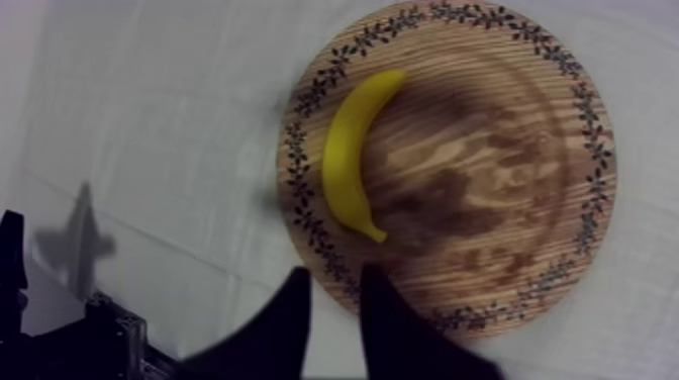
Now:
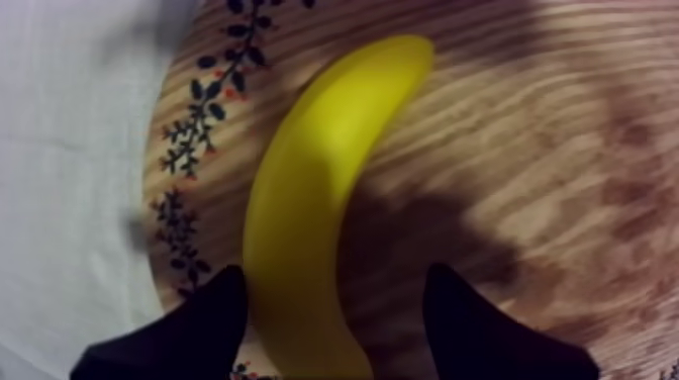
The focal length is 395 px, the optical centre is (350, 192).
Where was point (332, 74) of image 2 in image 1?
[369, 79]
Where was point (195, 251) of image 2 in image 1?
[302, 150]
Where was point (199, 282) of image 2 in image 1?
[300, 166]
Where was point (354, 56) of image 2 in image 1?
[377, 74]
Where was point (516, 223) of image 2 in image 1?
[444, 150]
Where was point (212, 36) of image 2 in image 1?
[325, 63]
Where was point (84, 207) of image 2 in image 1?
[244, 133]
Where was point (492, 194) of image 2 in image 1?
[432, 136]
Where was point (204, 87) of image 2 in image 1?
[319, 82]
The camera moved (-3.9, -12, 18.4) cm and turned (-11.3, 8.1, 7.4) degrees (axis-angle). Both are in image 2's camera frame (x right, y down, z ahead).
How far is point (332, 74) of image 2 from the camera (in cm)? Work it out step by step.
Match in image 1: (369, 79)
Lens distortion: small
Corrected for the turn = (369, 79) rotated by (11.3, -8.1, -7.4) degrees = (291, -10)
Parallax in y = -10 - 74 = -84 px
Pixels from centre = -10 - 192 = -202 px
Depth = (focal length * move down - pixels from centre * move ahead) / parallax = (395 * (-12) - (-202) * 18.4) / (-84) = (-4740 - (-3716.8)) / (-84) = -1023.2 / (-84) = 12.2 cm
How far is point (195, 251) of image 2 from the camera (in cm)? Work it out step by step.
Match in image 1: (302, 150)
Lens distortion: too large to triangulate
Depth ≈ 14.8 cm
